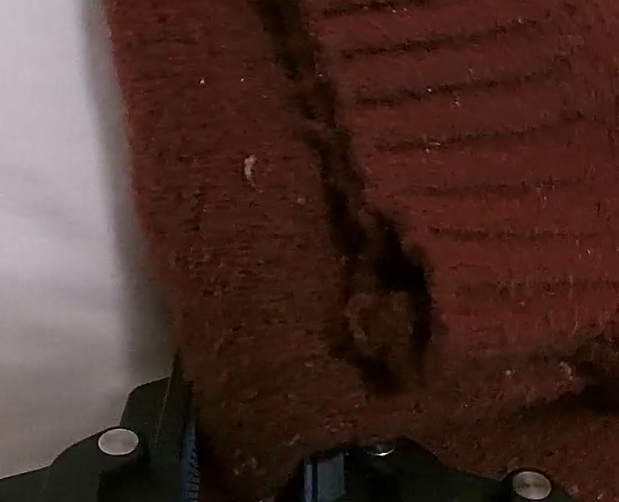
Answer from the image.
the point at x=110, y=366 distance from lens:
0.091m
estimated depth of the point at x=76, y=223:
0.096m
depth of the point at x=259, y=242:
0.084m
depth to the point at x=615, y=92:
0.099m
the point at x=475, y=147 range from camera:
0.088m
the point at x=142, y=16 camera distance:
0.089m
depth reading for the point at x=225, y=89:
0.087m
